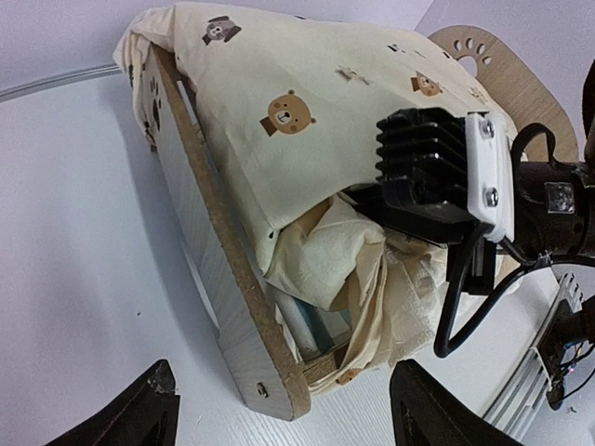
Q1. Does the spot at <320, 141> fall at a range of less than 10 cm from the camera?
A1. No.

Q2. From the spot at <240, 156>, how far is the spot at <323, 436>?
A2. That's roughly 28.1 cm.

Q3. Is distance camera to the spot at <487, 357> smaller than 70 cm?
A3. Yes.

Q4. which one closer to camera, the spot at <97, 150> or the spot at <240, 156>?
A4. The spot at <240, 156> is closer to the camera.

